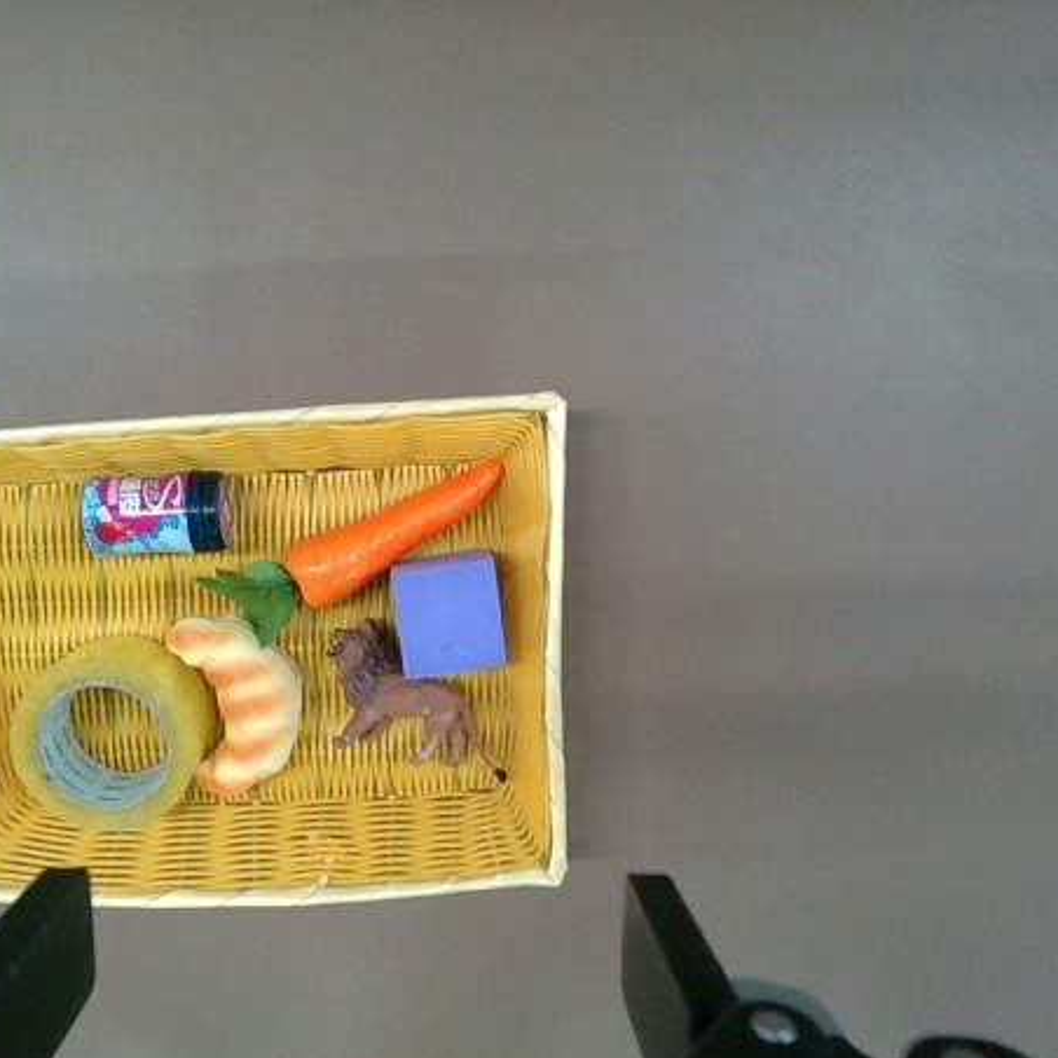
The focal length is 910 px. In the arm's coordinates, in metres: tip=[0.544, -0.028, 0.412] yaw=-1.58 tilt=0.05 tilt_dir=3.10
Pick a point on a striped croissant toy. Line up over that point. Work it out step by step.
Striped croissant toy: pixel (258, 679)
Where the gripper would land: (403, 560)
Gap right in the image ≈ -0.089 m
Gap up in the image ≈ -0.072 m
Image right, in the arm's axes = (cos(yaw), sin(yaw)) = (cos(-1.58), sin(-1.58)) = (-0.009, -1.000)
Image up, in the arm's axes = (-sin(yaw), cos(yaw)) = (1.000, -0.009)
Move = gap right · image right + gap up · image up = -0.089 · (-0.009, -1.000) + (-0.072) · (1.000, -0.009) = (-0.071, 0.090) m
Target = tip + move = (0.544, -0.028) + (-0.071, 0.090) = (0.473, 0.062) m
Length of the move = √((-0.071)² + 0.090²) = 0.115 m
Lined up to begin with (within 0.02 m)? 0.115 ≥ 0.02, so no
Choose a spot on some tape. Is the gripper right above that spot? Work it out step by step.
Tape: pixel (101, 797)
Where the gripper would land: (403, 560)
Gap right in the image ≈ -0.191 m
Gap up in the image ≈ -0.146 m
Image right, in the arm's axes = (cos(yaw), sin(yaw)) = (cos(-1.58), sin(-1.58)) = (-0.009, -1.000)
Image up, in the arm's axes = (-sin(yaw), cos(yaw)) = (1.000, -0.009)
Move = gap right · image right + gap up · image up = -0.191 · (-0.009, -1.000) + (-0.146) · (1.000, -0.009) = (-0.144, 0.192) m
Target = tip + move = (0.544, -0.028) + (-0.144, 0.192) = (0.400, 0.164) m
Length of the move = √((-0.144)² + 0.192²) = 0.240 m
Lined up (within 0.02 m)? 0.240 ≥ 0.02, so no
